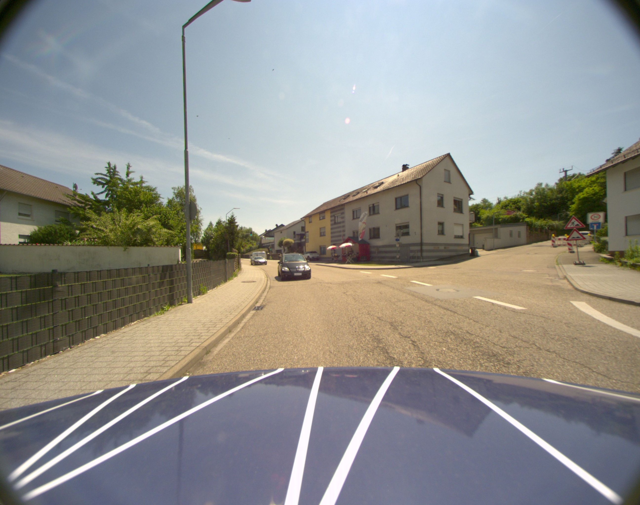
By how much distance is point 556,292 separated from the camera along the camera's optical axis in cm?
762

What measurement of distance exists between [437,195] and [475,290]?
52.2 ft

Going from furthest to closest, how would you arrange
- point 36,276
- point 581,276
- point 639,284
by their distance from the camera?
point 36,276 > point 581,276 > point 639,284

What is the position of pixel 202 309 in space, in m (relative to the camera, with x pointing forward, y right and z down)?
(6.60, -3.49, 1.61)

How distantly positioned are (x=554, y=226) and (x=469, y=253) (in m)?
33.4

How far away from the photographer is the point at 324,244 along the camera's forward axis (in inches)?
1392

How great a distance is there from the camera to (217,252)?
20.8 metres

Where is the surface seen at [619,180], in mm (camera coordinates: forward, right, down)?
(14112, 18750, -4688)

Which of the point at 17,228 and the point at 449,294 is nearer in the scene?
the point at 449,294

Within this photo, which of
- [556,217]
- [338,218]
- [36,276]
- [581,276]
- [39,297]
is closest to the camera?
[39,297]

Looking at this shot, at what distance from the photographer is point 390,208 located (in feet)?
78.5

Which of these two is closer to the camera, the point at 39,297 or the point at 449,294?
the point at 39,297

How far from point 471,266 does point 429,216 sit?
6.47 m

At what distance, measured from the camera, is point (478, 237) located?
32663 millimetres

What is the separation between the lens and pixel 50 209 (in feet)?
71.7

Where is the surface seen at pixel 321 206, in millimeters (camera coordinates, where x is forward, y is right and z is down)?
(41783, 12, -9058)

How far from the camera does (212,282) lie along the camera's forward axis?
9.56 metres

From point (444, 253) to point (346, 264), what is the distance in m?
9.76

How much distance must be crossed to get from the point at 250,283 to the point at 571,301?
1230 cm

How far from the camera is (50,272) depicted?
1319 centimetres

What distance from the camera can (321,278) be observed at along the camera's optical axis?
1448cm

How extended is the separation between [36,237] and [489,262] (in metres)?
39.3

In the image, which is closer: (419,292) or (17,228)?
(419,292)
